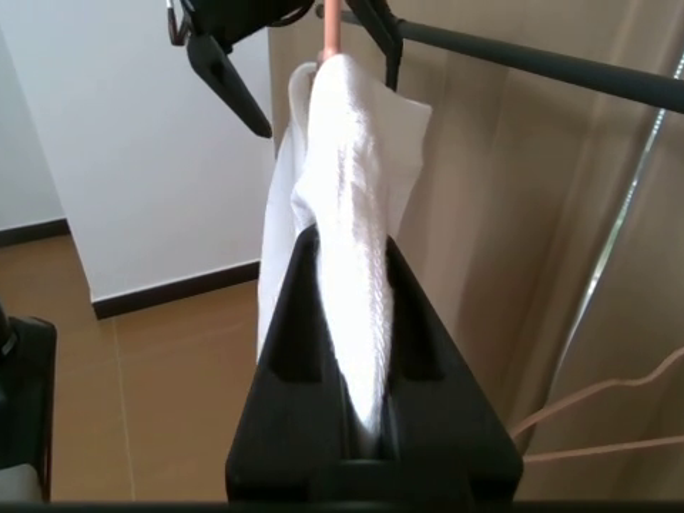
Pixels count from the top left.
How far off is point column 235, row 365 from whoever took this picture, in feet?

5.7

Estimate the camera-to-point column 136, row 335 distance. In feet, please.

6.1

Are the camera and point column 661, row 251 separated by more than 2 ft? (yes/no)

No.

